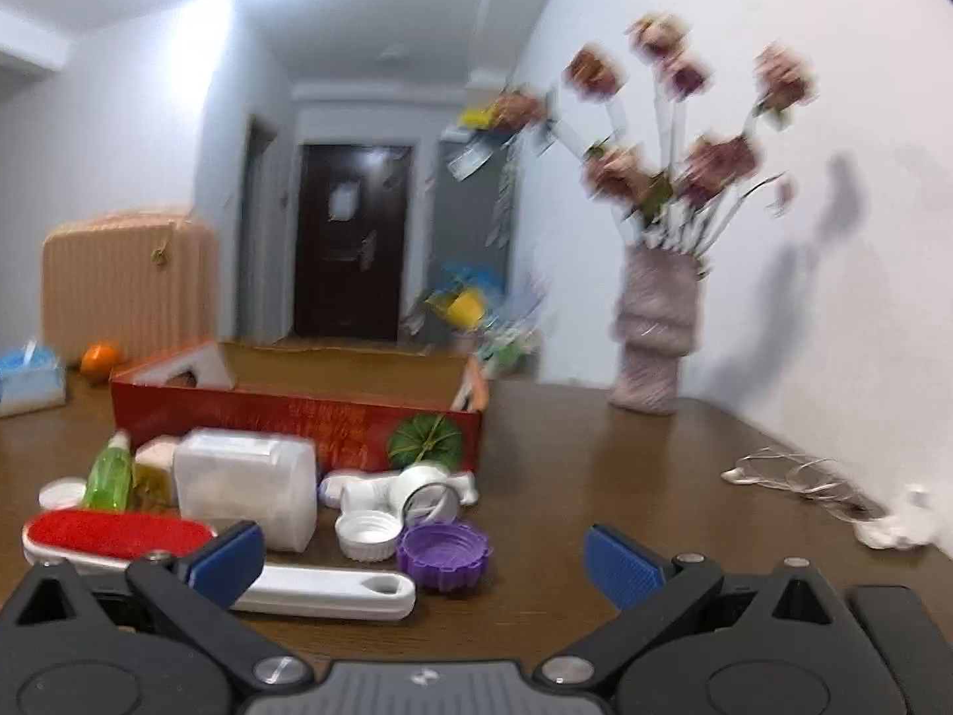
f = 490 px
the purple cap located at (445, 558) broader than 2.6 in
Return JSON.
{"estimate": false}

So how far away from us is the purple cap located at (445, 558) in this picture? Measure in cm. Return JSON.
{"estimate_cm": 26.6}

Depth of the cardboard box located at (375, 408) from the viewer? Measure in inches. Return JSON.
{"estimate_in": 14.4}

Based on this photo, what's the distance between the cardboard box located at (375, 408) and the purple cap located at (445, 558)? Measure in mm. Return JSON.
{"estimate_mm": 138}

